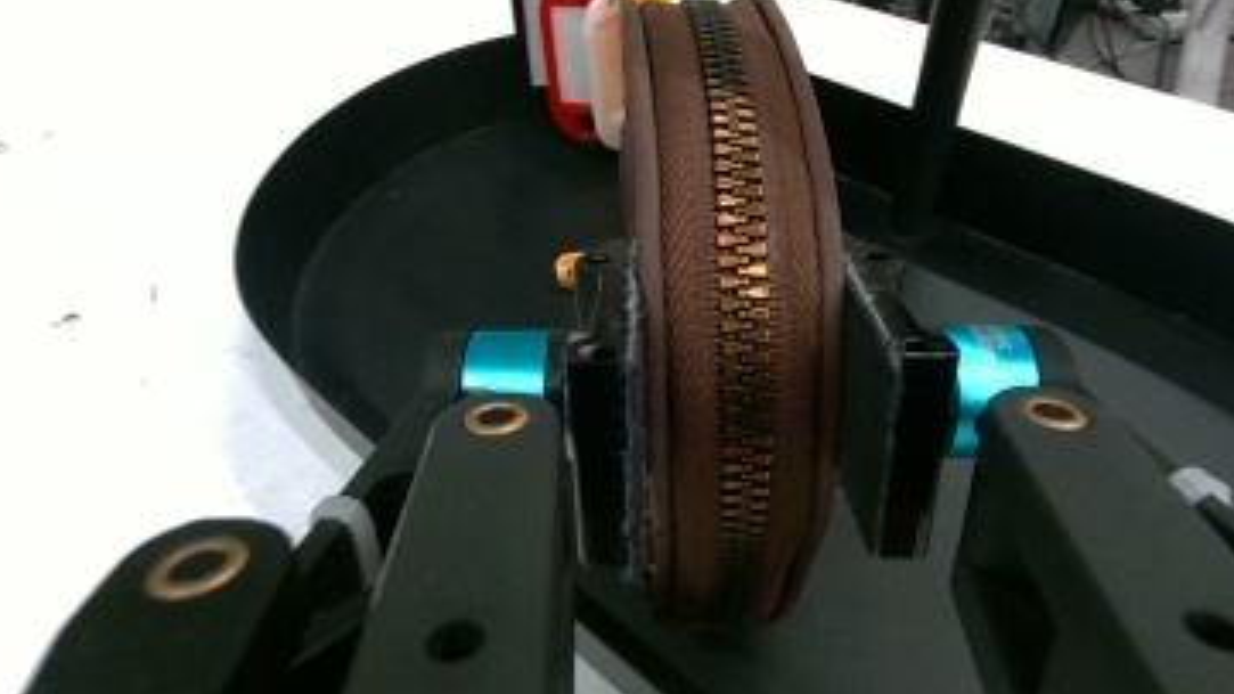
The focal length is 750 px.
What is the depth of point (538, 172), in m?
0.237
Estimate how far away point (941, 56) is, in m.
0.165
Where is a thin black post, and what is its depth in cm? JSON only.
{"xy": [948, 80], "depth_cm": 16.9}
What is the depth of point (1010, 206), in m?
0.192
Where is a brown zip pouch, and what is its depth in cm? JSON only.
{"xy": [729, 210], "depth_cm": 8.9}
